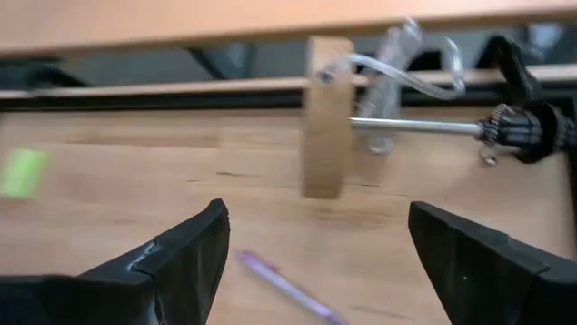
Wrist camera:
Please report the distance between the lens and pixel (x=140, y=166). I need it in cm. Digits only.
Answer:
39.9
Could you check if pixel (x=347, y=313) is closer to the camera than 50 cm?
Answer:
yep
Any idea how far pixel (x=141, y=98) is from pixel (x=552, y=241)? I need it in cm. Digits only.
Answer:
49.6
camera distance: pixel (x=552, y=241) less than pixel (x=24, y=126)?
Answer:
yep
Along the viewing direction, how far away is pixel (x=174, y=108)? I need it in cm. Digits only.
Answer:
41.0
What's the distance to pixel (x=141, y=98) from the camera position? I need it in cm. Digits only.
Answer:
42.1
